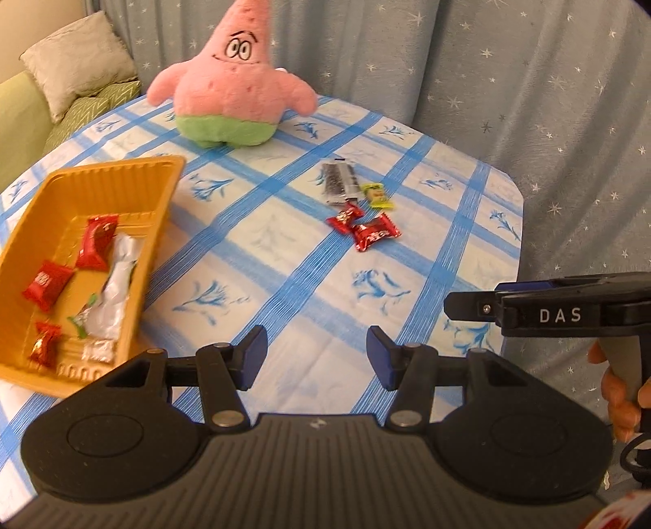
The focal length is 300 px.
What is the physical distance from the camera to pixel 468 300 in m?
0.173

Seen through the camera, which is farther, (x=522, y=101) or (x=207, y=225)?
(x=522, y=101)

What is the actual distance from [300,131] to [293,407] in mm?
419

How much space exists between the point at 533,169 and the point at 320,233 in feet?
1.565

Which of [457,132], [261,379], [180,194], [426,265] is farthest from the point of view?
[457,132]

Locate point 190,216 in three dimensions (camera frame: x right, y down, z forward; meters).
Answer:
(-0.149, -0.048, 0.333)

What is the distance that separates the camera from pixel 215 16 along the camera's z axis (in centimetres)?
61.3

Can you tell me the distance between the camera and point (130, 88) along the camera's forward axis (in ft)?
2.655

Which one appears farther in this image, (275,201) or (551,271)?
(551,271)

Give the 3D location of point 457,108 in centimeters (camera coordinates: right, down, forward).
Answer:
(29.5, -31.3, 53.4)

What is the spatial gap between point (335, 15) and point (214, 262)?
0.638 metres

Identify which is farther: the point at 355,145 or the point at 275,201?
the point at 355,145

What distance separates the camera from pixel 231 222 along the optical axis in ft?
1.090

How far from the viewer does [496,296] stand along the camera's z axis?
14.9cm

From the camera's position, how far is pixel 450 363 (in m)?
0.088

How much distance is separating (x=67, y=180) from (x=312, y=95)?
14.26 inches

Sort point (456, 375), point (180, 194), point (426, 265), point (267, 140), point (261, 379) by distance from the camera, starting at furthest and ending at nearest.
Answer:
point (267, 140), point (180, 194), point (426, 265), point (261, 379), point (456, 375)

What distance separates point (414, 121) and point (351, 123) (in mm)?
188

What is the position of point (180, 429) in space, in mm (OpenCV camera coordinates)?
(-29, 36, 52)

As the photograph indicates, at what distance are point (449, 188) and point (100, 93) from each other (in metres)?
1.252

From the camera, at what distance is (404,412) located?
0.061 meters

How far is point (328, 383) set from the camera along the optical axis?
23.5 cm

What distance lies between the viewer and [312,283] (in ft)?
0.964
